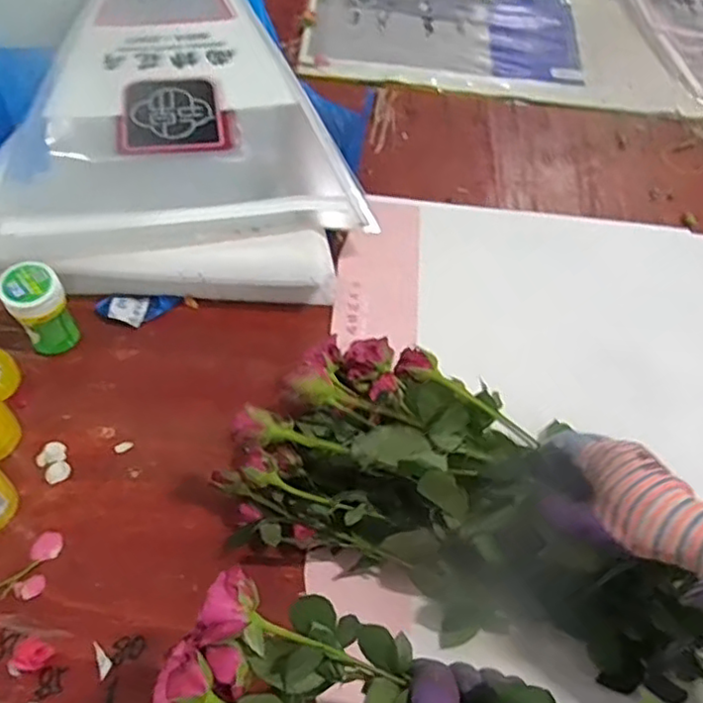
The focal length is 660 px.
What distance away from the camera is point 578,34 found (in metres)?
1.161

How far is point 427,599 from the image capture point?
0.566 metres

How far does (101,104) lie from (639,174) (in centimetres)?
71.1

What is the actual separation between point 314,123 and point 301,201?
141 millimetres

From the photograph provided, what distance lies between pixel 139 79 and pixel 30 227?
0.254m

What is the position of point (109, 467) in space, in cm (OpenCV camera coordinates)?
(-23.3, 11.4, 62.2)

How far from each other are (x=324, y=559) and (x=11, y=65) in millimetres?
625

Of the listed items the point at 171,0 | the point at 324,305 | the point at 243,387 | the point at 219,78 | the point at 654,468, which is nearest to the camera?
the point at 654,468

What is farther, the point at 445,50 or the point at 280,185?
the point at 445,50

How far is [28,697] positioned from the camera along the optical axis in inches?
19.41

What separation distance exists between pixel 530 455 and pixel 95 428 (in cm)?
42.0

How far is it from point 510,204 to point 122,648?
2.287 ft

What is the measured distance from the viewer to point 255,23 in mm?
912

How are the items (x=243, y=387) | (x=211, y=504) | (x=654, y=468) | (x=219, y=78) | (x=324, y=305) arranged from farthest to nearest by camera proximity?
(x=219, y=78), (x=324, y=305), (x=243, y=387), (x=211, y=504), (x=654, y=468)

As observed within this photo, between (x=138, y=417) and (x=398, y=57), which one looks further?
(x=398, y=57)

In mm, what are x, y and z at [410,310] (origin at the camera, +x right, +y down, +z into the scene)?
(67, -44, 764)

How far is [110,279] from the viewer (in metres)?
0.730

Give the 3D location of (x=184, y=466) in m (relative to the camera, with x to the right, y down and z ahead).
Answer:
(-0.161, 0.113, 0.624)

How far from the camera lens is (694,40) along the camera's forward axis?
1.138 meters

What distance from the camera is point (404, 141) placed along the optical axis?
948 millimetres

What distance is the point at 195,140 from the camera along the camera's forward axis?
0.794m

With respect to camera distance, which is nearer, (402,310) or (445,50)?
(402,310)

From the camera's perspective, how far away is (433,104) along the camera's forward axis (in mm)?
994
